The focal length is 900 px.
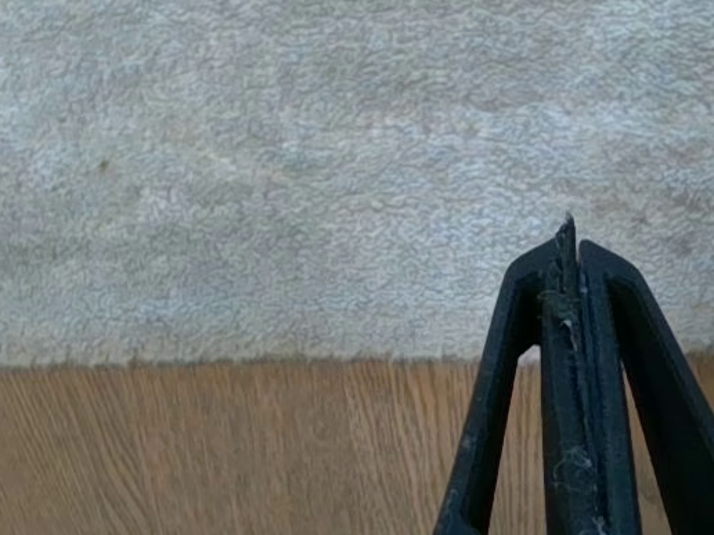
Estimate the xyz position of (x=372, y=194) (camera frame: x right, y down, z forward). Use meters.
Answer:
(0.010, -0.036, 0.456)

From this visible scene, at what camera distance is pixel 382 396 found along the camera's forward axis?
19.96 inches

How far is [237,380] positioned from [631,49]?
0.915 feet

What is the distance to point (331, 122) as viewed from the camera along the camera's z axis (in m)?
0.448

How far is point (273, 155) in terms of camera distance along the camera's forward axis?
0.459 m

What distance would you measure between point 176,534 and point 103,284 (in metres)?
0.171

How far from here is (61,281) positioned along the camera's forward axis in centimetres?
50.7

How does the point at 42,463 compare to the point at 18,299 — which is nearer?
the point at 18,299

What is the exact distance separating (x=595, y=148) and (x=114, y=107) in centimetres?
23.7

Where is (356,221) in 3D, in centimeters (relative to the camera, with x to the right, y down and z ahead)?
(0.2, -2.2, 46.2)

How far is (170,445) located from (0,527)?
0.445 ft

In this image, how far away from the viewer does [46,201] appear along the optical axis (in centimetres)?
49.1

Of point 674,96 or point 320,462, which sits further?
point 320,462

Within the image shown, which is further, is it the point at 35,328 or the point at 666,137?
the point at 35,328

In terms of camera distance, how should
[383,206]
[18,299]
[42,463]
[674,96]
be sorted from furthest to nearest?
[42,463] > [18,299] > [383,206] > [674,96]

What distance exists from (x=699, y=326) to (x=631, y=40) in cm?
14.8

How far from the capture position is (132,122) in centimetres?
46.7

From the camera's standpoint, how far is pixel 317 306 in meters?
0.482

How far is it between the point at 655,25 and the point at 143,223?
0.899 ft

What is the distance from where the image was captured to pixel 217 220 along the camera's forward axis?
0.476m

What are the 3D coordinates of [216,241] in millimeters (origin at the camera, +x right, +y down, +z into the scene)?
(-70, -12, 480)

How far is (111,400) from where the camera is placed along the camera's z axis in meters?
0.538

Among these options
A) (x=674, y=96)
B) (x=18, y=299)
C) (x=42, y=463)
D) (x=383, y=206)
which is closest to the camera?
(x=674, y=96)
